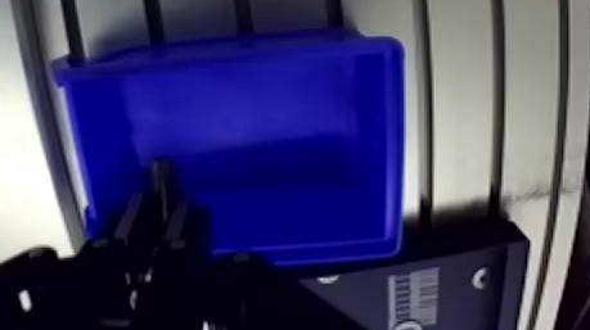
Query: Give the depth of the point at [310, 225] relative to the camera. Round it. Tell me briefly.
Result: 25 centimeters.
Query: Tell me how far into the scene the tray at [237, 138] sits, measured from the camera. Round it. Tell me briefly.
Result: It's about 28 centimeters away.
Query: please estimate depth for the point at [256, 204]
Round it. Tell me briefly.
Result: Estimated at 27 centimeters.
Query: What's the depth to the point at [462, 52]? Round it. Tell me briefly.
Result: Its depth is about 27 centimeters.
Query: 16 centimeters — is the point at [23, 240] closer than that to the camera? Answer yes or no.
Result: No
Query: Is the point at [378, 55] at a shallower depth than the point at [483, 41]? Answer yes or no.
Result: Yes
